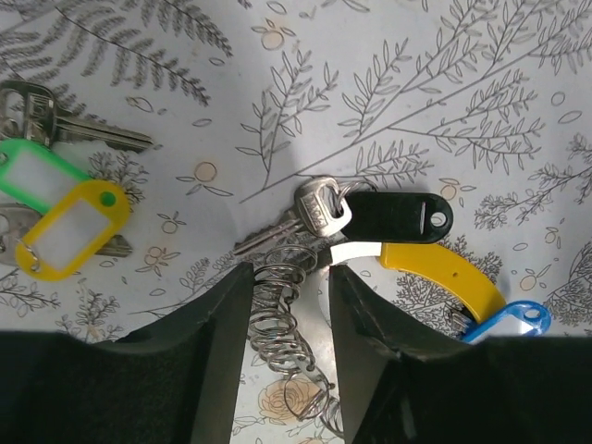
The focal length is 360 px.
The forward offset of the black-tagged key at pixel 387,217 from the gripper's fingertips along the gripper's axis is 0.8 inches.
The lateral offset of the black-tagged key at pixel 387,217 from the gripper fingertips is 1.6 inches to the right.
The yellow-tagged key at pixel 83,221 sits 3.2 inches from the gripper's fingertips.
